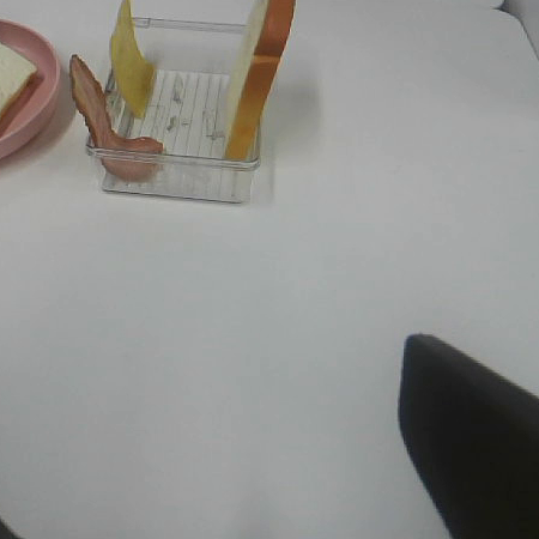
If the end effector should aim straight at the bacon, what in-plane move is needed?
A: left 6.3 cm, up 0.5 cm
B: right 6.3 cm, up 0.5 cm
Answer: A
Is the bacon still farther away than 19 cm along the line the tool tip is pointing?
A: No
B: Yes
Answer: B
